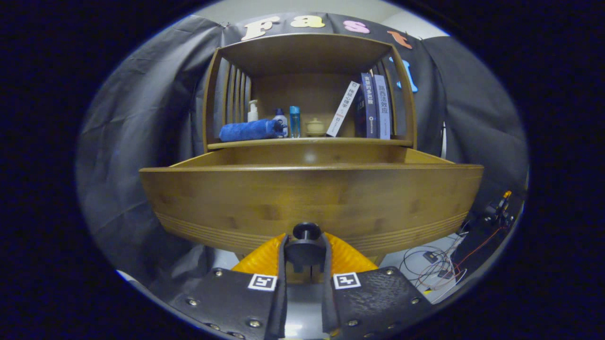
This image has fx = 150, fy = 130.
Going by depth from the camera, is the pale pump bottle at pixel [253, 111] the nearer one relative to the spot at pixel [256, 160]?
=> no
Looking at this photo, is the wooden cabinet at pixel [309, 94] farther from the camera than the spot at pixel [307, 179]?
=> yes
Calculate the distance from the pale pump bottle at pixel [253, 111] to the small lidded cup at pixel [315, 127]. Measure in centimeters.
=> 25.4 cm
how far is it the spot at pixel [175, 183] to the rolled blue towel at pixel [249, 130]
Measure in centimeters.
=> 27.0 cm
Nearer to camera: the white book at pixel [343, 109], or the spot at pixel [204, 124]?
=> the spot at pixel [204, 124]
How far from the camera would you say the spot at pixel [408, 100] is? Measure in centimeters.
=> 29.3 cm
